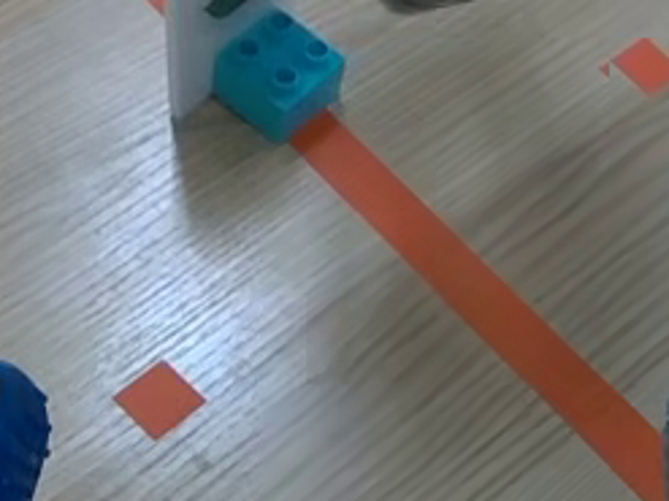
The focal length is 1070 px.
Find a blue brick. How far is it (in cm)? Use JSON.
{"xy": [277, 71], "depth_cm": 34.6}
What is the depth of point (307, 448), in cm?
31.3
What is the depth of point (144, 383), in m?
0.321
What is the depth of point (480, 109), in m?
0.369
